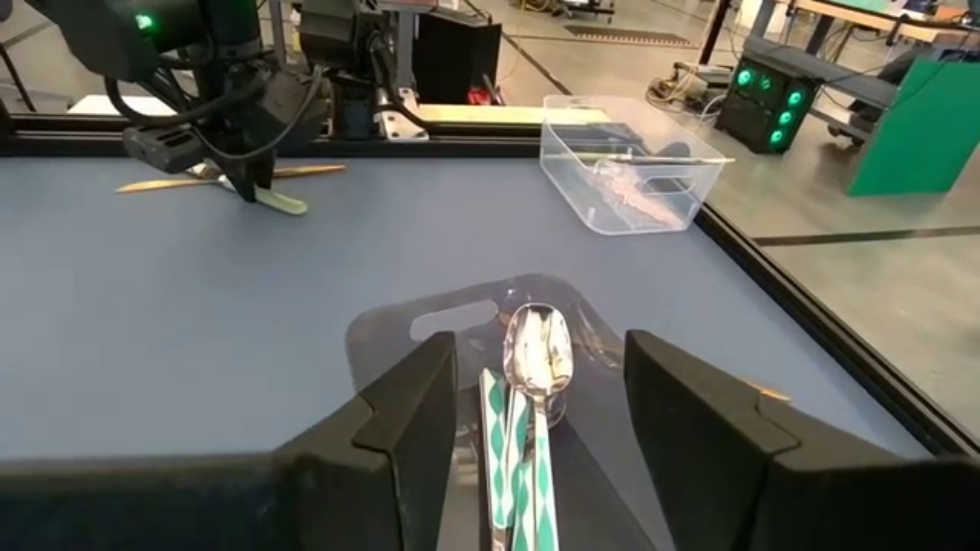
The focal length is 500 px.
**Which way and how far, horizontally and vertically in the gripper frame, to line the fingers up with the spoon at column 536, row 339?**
0.017 meters right and 0.082 meters down

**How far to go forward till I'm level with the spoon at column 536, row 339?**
0.163 meters

